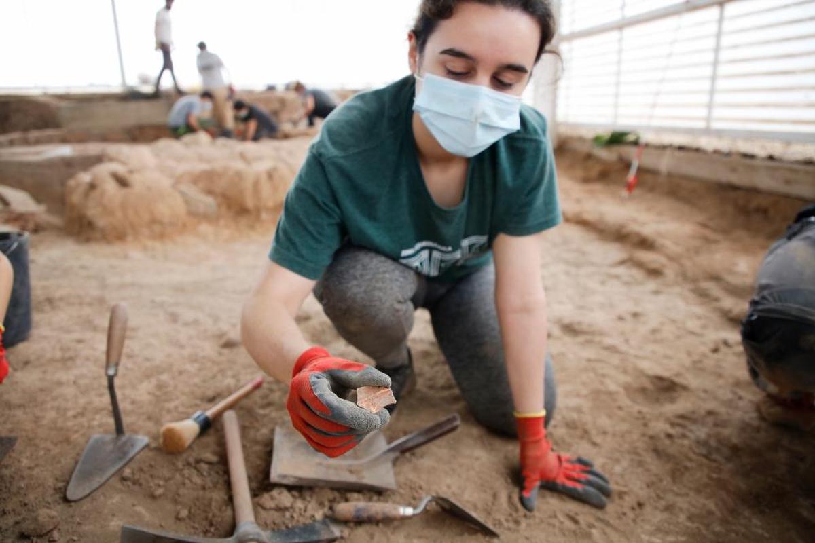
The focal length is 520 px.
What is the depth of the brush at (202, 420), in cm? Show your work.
Opposite edges: (160, 437), (262, 385)
Physical size across the view ≈ 30.5 cm
Apparent size = √((262 - 160)² + (437 - 385)²) = 114 px
Depth = focal length · physical size / apparent size = 520 · 30.5 / 114 = 139.1 cm
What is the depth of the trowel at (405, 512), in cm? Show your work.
Opposite edges: (332, 516), (498, 533)
Physical size across the view ≈ 37.7 cm
Apparent size = √((498 - 332)² + (533 - 516)²) = 167 px
Depth = focal length · physical size / apparent size = 520 · 37.7 / 167 = 117.4 cm
